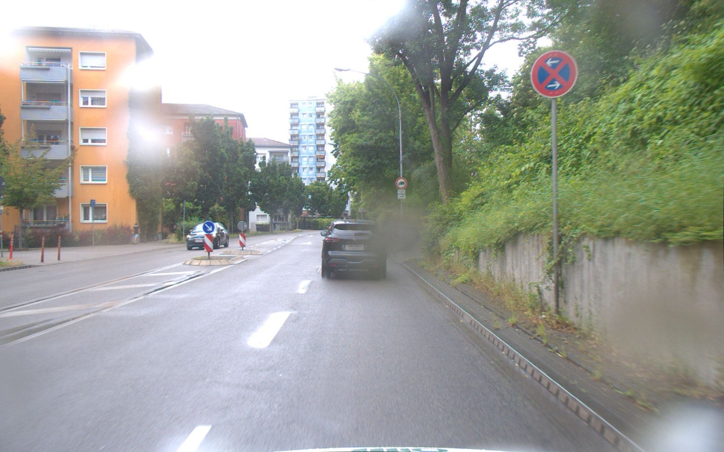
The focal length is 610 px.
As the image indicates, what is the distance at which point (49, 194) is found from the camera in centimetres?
3925

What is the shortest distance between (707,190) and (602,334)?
2.64m

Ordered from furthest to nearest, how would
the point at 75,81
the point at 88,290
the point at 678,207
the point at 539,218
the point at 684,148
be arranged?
the point at 75,81
the point at 88,290
the point at 539,218
the point at 684,148
the point at 678,207

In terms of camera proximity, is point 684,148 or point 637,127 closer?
point 684,148

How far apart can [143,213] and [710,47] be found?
153 feet

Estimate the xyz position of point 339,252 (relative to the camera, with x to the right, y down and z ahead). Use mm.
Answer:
(-754, 761, 16053)

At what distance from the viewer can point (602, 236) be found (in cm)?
700

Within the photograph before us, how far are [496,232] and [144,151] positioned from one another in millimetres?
42697

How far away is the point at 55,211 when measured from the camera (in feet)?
153

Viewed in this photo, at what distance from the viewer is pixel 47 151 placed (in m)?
44.9

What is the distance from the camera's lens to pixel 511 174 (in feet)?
44.6

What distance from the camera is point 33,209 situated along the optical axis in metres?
38.2

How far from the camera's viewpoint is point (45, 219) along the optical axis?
46.3 m

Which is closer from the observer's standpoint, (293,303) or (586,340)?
(586,340)

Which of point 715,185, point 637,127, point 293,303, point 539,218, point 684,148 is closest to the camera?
point 715,185

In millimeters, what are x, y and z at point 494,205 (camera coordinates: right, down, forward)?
(2890, -362, 13874)

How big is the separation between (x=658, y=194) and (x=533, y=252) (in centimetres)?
418

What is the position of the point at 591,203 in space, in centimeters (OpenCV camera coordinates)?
(271, -22, 737)

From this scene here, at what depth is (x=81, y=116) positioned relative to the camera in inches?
1824

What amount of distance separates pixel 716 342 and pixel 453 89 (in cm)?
2922

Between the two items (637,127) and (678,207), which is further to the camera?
(637,127)

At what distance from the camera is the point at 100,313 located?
10.0 m

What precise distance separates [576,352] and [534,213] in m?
2.99
